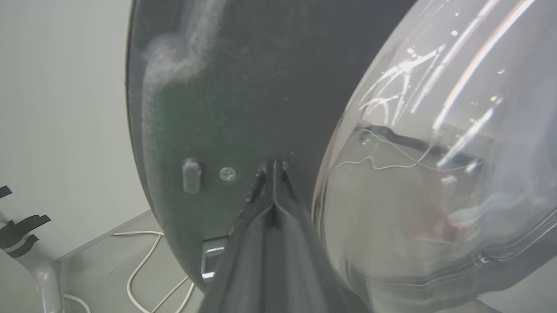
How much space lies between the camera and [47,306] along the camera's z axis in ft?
1.485

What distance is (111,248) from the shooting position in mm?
695

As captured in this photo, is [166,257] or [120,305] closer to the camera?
[120,305]

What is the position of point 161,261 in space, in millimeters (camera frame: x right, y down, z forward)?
(-340, 305, 669)

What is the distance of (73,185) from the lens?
540 millimetres

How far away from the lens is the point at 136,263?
2.153 ft

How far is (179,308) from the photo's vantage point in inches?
21.88

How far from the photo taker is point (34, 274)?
0.477 meters

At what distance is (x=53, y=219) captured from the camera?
53.4 cm

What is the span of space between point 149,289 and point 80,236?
0.234 m

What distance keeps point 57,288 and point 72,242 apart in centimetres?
13.7

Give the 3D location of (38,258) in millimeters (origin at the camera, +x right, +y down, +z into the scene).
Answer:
(-549, 234, 505)

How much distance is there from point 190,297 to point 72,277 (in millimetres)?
338

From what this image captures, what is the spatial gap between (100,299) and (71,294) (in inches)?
3.03

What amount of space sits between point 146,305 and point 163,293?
0.142 ft

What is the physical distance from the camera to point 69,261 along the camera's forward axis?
0.643m

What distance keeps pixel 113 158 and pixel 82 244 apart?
26.0 centimetres

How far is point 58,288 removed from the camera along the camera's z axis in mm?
485

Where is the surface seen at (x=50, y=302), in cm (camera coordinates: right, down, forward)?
(-47.8, 30.6, 45.9)
